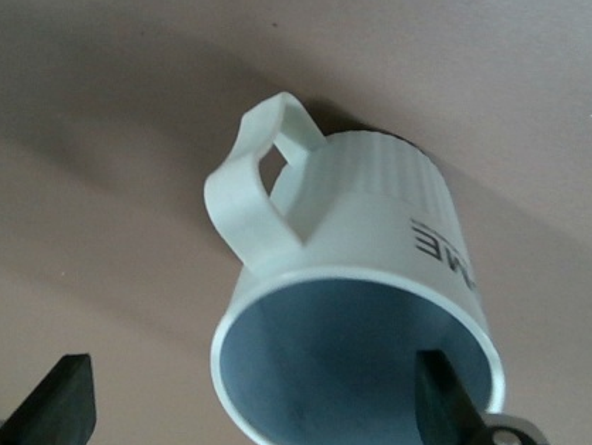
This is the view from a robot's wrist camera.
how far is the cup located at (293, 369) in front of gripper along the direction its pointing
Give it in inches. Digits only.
0.9

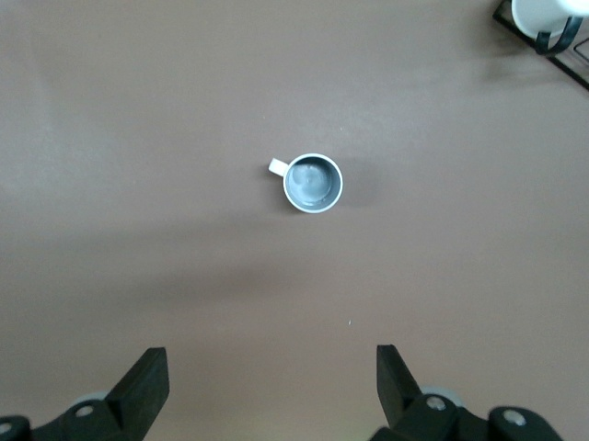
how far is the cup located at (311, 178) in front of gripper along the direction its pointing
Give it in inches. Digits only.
16.9

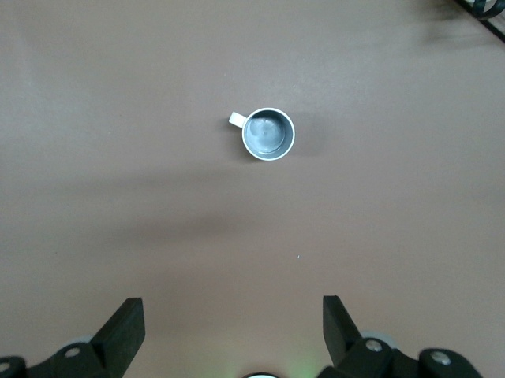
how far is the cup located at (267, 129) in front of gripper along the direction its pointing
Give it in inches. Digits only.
16.3

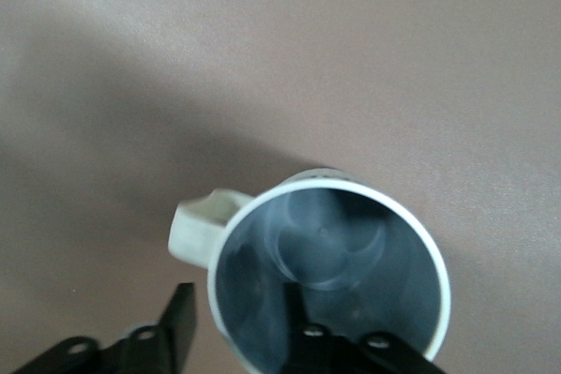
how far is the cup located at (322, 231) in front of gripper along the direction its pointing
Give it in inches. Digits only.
1.8

